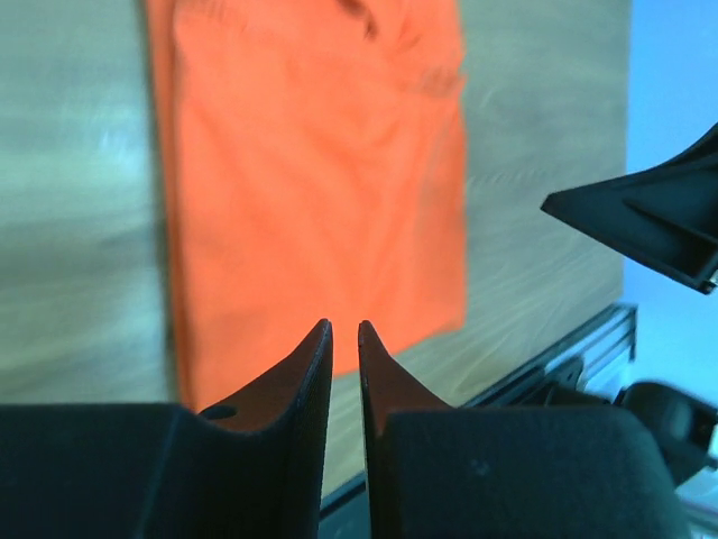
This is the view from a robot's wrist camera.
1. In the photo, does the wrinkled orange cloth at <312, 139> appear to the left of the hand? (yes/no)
Yes.
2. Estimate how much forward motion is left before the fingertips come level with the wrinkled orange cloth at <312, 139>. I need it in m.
0.134
